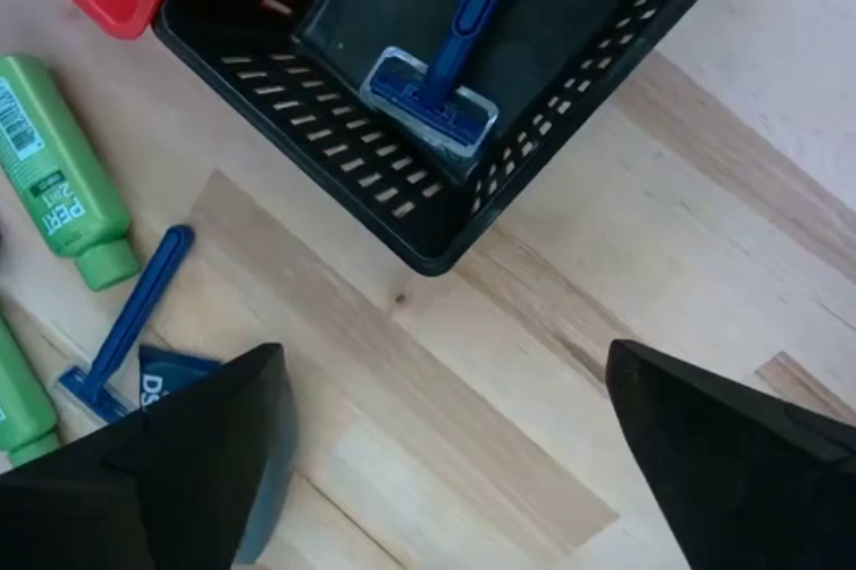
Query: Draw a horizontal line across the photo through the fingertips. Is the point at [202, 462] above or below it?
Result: below
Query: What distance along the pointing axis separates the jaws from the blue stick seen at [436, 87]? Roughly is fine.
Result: about 8 cm
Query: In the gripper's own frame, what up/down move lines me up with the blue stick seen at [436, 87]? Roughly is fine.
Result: 6 cm up
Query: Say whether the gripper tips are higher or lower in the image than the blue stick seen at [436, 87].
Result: lower
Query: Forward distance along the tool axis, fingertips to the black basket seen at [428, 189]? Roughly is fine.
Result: about 8 cm
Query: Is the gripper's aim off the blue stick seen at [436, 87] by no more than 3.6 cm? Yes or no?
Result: no
